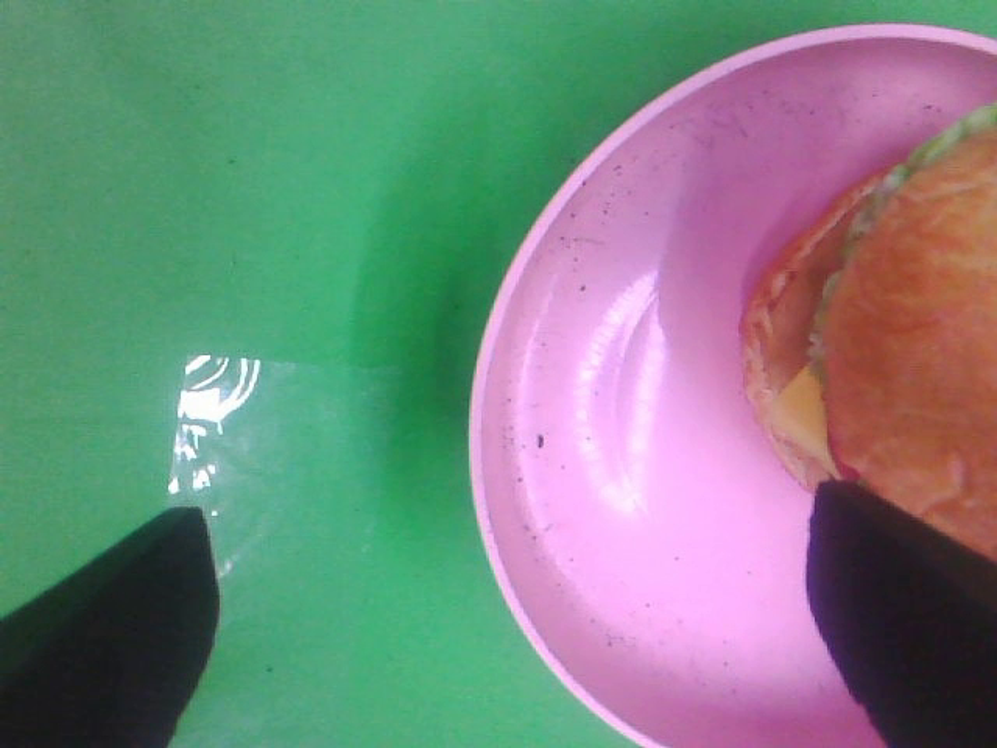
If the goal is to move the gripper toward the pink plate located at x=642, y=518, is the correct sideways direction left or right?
Right

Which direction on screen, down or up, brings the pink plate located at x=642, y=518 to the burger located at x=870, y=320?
Up

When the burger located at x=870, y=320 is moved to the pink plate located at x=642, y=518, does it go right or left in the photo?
Left

